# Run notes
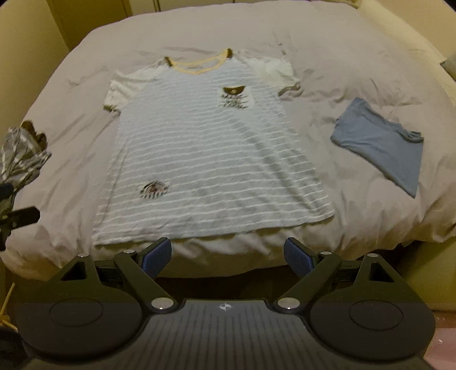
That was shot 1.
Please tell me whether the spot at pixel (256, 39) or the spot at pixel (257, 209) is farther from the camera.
spot at pixel (256, 39)

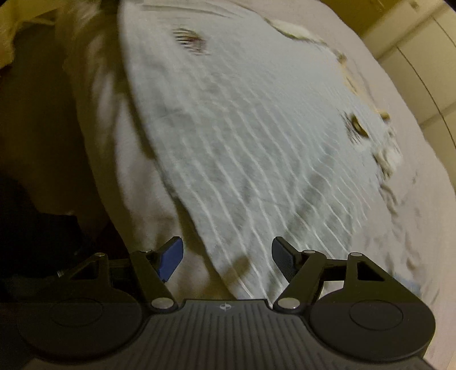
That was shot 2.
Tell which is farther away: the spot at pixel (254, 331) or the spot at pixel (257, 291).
spot at pixel (257, 291)

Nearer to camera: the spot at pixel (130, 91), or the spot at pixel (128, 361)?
spot at pixel (128, 361)

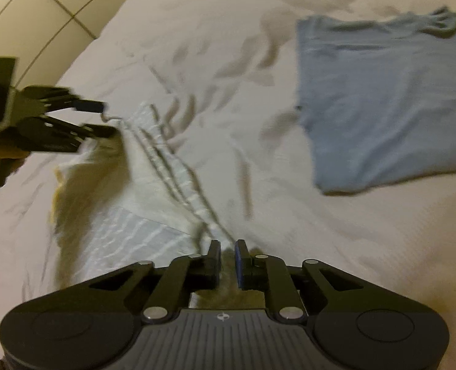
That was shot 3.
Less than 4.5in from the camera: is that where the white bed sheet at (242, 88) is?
No.

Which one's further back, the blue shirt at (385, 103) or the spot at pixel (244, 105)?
spot at pixel (244, 105)

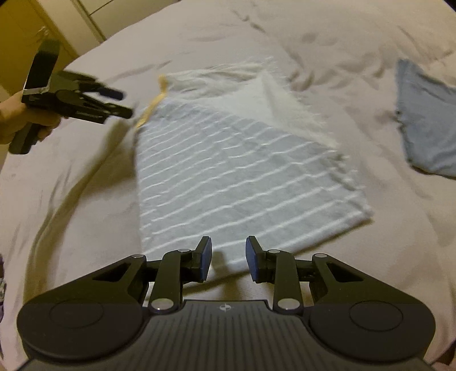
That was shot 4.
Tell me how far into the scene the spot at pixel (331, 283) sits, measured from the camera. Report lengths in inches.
2.5

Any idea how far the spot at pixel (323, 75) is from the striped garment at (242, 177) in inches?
9.2

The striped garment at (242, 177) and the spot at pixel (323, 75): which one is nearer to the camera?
striped garment at (242, 177)

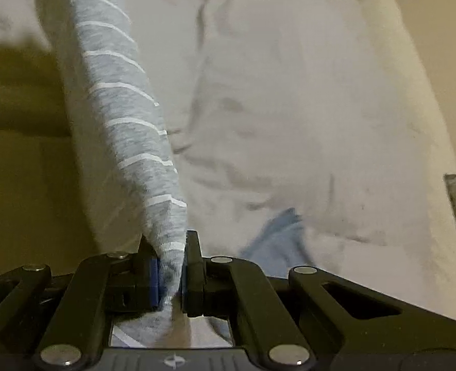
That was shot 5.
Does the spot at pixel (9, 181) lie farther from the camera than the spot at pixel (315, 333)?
Yes.

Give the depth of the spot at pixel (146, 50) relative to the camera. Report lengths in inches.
18.5

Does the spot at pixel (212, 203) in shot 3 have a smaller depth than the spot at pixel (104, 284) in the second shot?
No.

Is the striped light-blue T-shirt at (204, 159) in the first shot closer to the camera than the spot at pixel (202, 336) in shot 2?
No.

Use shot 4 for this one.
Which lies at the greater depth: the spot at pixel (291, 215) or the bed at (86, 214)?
bed at (86, 214)

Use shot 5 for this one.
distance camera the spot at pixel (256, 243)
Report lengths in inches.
19.6

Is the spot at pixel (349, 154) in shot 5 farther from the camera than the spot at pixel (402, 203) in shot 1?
Yes.

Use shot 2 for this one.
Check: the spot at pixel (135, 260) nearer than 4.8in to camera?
Yes.

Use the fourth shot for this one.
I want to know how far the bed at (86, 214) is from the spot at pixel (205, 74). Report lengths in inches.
11.7

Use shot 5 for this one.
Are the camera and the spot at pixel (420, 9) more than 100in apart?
No.

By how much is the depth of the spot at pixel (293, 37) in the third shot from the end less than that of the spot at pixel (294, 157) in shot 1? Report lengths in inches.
7.3

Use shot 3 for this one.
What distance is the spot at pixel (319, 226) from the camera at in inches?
6.5

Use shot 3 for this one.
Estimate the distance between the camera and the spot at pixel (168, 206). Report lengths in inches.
7.8

